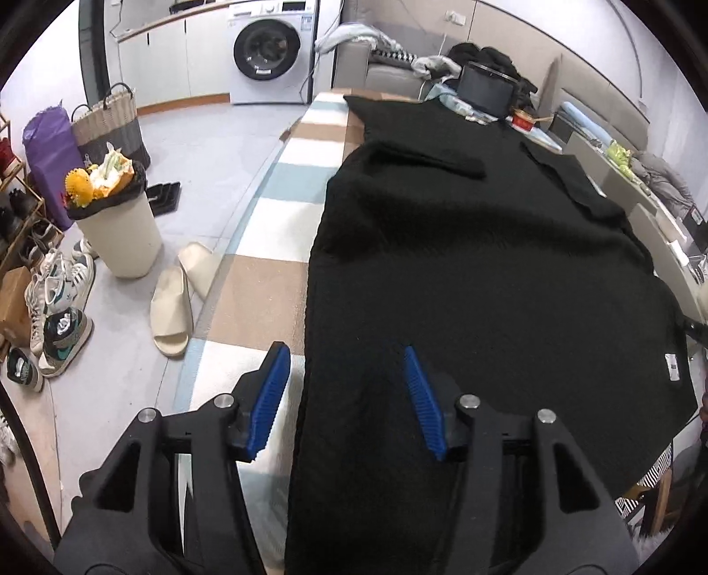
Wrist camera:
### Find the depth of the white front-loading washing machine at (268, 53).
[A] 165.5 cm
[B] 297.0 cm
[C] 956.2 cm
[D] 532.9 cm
[A] 165.5 cm

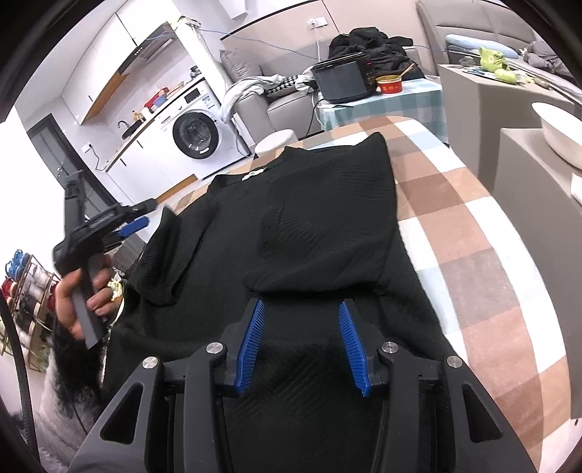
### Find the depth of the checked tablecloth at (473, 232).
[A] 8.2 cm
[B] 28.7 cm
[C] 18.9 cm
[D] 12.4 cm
[C] 18.9 cm

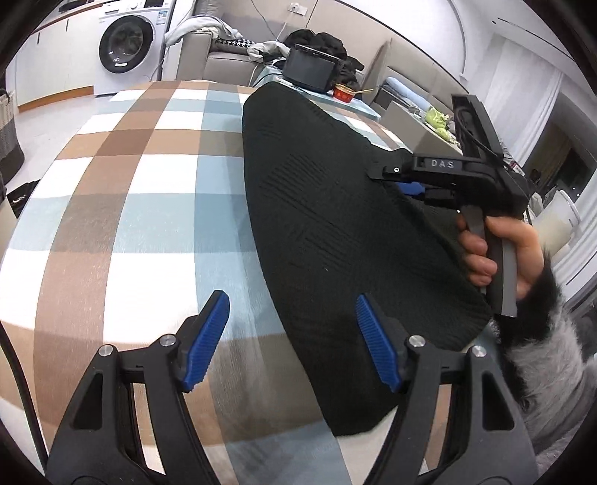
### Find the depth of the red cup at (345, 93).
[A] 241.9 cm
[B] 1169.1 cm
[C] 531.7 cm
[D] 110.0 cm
[D] 110.0 cm

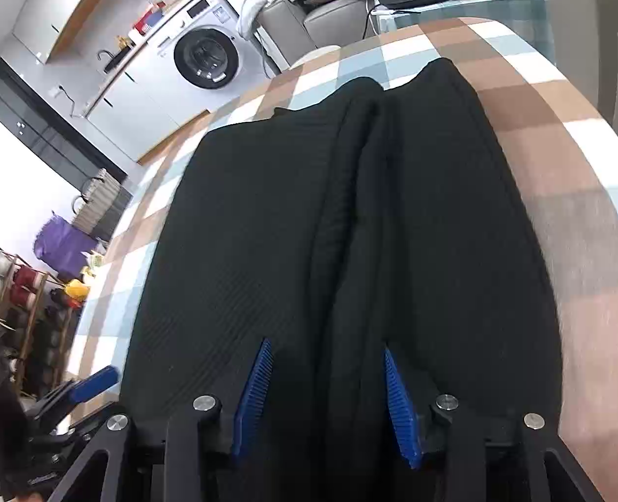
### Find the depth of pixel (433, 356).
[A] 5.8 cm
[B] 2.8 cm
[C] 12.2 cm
[C] 12.2 cm

